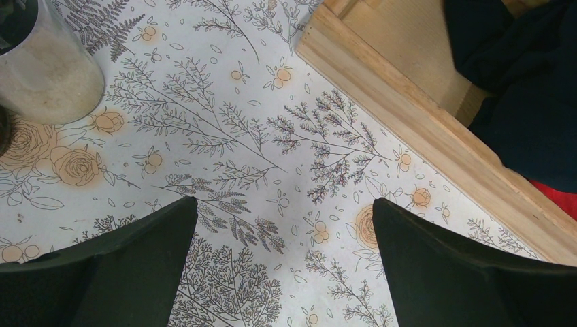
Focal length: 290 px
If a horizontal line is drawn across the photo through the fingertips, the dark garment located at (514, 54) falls above it.
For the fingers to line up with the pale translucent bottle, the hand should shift 5.2 inches to the left.
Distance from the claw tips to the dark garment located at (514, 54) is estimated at 11.1 inches.
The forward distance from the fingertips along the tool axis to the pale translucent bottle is 2.6 inches.
